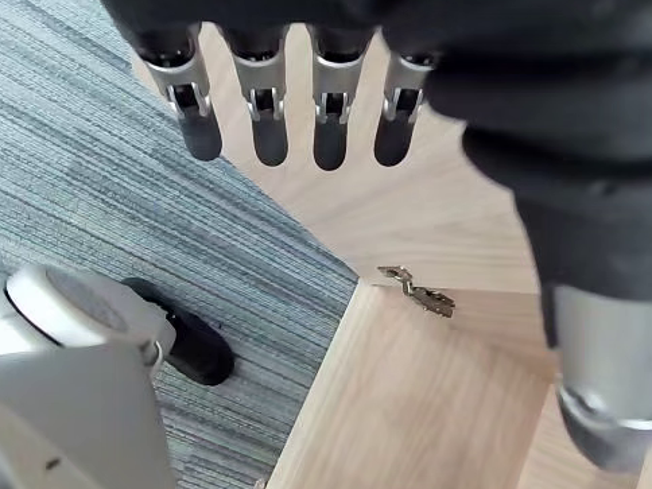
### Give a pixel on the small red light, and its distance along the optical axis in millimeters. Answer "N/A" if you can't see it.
N/A

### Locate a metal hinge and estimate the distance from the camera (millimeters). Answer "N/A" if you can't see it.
x=418, y=292, 496 millimetres

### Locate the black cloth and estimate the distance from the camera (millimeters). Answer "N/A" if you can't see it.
N/A

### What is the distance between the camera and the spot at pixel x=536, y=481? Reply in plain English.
Along the camera's viewing axis, the spot at pixel x=536, y=481 is 624 millimetres out.

